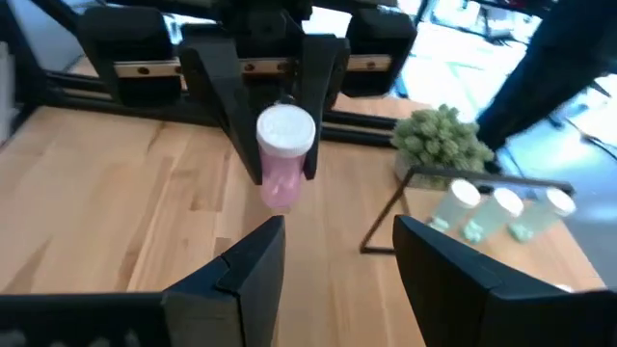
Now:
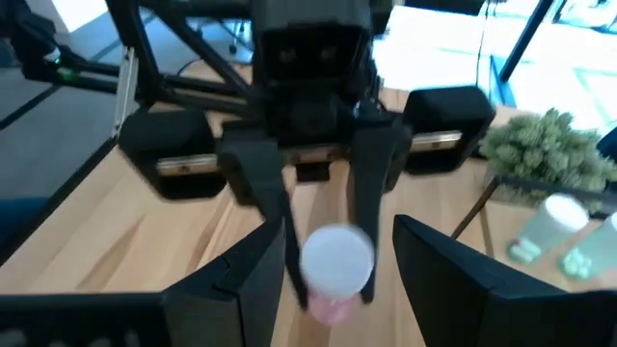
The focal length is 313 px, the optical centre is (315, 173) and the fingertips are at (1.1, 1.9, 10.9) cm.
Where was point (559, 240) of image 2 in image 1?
[462, 215]
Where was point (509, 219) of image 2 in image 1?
[423, 201]
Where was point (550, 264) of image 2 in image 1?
[456, 234]
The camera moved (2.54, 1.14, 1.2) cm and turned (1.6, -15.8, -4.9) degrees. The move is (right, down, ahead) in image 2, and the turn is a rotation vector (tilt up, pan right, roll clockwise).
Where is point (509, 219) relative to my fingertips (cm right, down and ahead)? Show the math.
In image 1: (423, 201)
Lens distortion: small
Without the rotation = (423, 201) rotated by (-1.6, 15.8, 4.9) degrees = (529, 229)
Parallax in x = 529 - 509 = 20 px
Pixels from centre = 529 - 315 = 214 px
Depth = (focal length * move right - pixels from centre * move ahead) / parallax = (313 * 2.54 - 214 * 1.2) / 20 = (795.02 - 256.8) / 20 = 538.22 / 20 = 26.9 cm
Right of the camera: about 16.9 cm
Down from the camera: about 4.0 cm
From the fingertips = (right, down, depth) - fingertips = (16.9, 4.0, 26.9) - (1.1, 1.9, 10.9) = (15.8, 2.1, 16.0) cm
Is that point where the fingertips would close? no
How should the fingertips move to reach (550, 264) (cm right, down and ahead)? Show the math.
In image 1: (456, 234)
Lens distortion: small, but the point shifts too little to triangulate reliably
Estimated depth: about 25.1 cm
Right of the camera: about 19.1 cm
Down from the camera: about 7.4 cm
From the fingertips = (right, down, depth) - fingertips = (19.1, 7.4, 25.1) - (1.1, 1.9, 10.9) = (18.0, 5.5, 14.2) cm
Is that point where the fingertips would close? no
